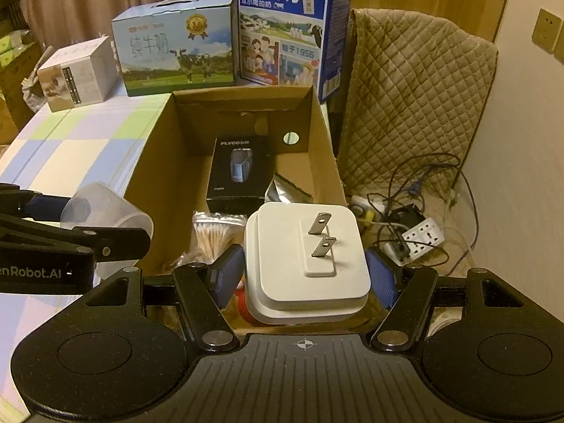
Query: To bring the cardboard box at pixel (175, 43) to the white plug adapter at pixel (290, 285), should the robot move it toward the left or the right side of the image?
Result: right
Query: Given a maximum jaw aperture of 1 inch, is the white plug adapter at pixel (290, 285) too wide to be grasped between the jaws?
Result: yes
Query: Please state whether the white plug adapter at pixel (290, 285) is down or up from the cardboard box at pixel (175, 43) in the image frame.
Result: down
